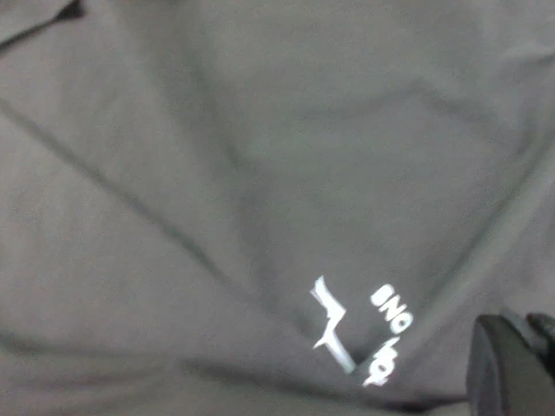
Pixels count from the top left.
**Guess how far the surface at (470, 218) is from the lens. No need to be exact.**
25 cm

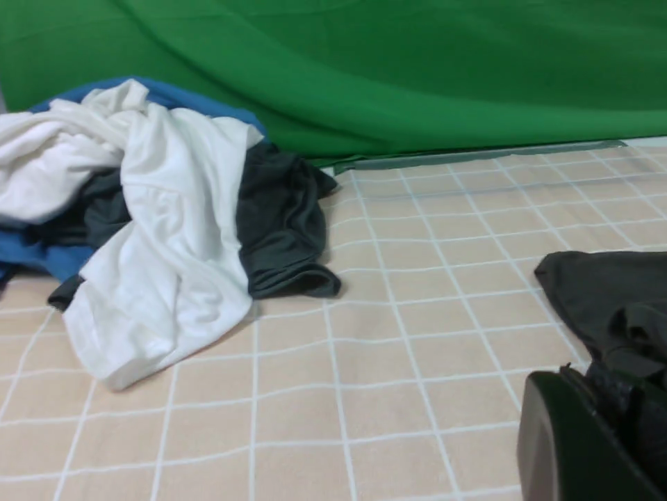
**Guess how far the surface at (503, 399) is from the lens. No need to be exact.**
34 cm

